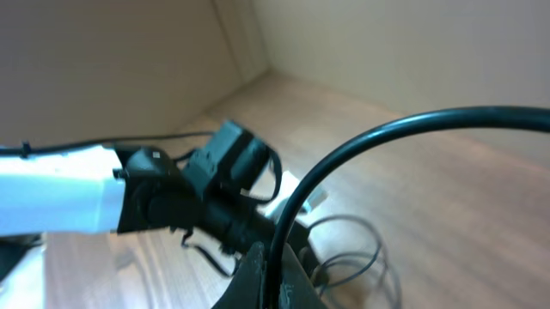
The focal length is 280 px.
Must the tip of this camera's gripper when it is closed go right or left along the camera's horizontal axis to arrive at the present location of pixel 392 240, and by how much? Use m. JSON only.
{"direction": "right", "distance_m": 0.184}

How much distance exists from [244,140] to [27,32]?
0.579 meters

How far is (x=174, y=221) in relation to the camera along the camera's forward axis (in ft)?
0.821

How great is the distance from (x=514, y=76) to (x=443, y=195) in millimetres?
198

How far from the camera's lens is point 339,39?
2.024 feet

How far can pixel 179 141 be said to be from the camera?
780mm

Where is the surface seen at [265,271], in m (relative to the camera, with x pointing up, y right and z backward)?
(-0.033, -0.002, -0.079)

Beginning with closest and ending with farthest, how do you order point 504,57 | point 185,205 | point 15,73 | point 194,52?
point 185,205 < point 504,57 < point 15,73 < point 194,52

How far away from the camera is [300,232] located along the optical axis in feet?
1.038

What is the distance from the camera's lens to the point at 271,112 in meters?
0.753

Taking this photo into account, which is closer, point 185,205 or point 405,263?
point 185,205

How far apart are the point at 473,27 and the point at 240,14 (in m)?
0.583

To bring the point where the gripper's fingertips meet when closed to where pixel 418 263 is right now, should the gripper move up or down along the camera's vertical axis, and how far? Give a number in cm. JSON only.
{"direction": "down", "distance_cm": 12.1}

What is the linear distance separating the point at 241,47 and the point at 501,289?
2.583 feet

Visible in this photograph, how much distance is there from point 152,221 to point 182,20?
628mm

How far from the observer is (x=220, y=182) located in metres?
0.284

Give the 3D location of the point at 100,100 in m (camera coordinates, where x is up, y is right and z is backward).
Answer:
(0.129, -0.421, -0.676)

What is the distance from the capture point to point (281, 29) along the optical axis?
0.759 metres

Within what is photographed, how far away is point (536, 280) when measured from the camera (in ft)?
1.120

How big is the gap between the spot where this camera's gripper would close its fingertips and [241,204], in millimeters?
213

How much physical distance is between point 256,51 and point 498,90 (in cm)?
63.6

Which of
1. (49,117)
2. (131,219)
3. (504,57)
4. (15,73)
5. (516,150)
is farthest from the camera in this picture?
(49,117)

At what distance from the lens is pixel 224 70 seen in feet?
2.742

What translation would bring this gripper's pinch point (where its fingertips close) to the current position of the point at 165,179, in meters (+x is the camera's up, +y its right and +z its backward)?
(0.013, -0.089, -0.139)

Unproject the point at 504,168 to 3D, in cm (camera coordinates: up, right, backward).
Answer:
(-2.5, 38.1, -45.2)

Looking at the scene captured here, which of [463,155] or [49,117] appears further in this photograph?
[49,117]

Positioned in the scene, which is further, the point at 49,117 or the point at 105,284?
the point at 49,117
